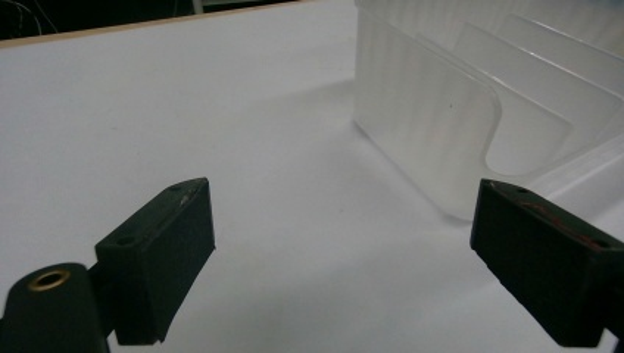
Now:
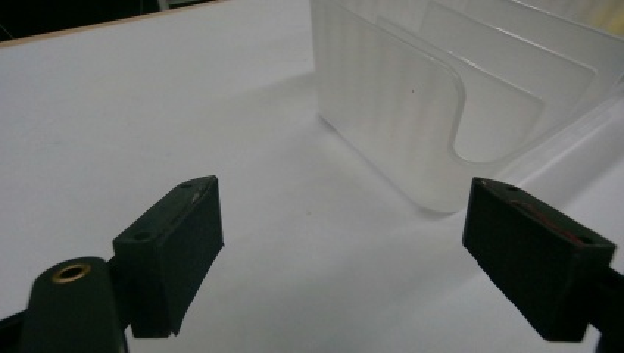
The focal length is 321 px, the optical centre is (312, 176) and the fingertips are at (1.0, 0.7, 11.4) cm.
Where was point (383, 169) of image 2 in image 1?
[411, 176]
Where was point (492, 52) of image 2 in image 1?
[523, 74]
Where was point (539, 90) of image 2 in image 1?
[568, 113]
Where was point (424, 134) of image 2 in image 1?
[457, 146]
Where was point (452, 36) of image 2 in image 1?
[485, 56]
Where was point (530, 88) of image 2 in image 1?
[559, 111]
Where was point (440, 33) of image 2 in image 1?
[474, 52]
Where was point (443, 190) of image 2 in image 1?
[470, 198]
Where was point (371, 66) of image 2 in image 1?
[411, 80]
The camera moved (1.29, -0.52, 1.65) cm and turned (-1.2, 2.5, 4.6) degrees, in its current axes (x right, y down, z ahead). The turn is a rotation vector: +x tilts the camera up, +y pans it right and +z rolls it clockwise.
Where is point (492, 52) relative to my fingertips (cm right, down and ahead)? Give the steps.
In image 1: (523, 74)
Lens distortion: small
Without the rotation = (523, 74) rotated by (1.2, -2.5, -4.6) degrees = (496, 54)
Disparity in x = 496 - 492 = 4 px, too small to triangulate
Depth by eye ≈ 21.7 cm
Right of the camera ≈ 12.3 cm
Down from the camera ≈ -8.5 cm
Offset = (right, down, depth) - fingertips = (12.3, -8.5, 21.7) - (1.0, 0.7, 11.4) = (11.3, -9.2, 10.3) cm
Between the fingers? no
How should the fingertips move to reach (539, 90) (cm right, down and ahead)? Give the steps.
In image 1: (568, 113)
Lens distortion: small
Without the rotation = (568, 113) rotated by (1.2, -2.5, -4.6) degrees = (541, 89)
Disparity in x = 541 - 539 = 2 px, too small to triangulate
Depth by eye ≈ 20.4 cm
Right of the camera ≈ 14.6 cm
Down from the camera ≈ -5.6 cm
Offset = (right, down, depth) - fingertips = (14.6, -5.6, 20.4) - (1.0, 0.7, 11.4) = (13.6, -6.3, 9.0) cm
Between the fingers? no
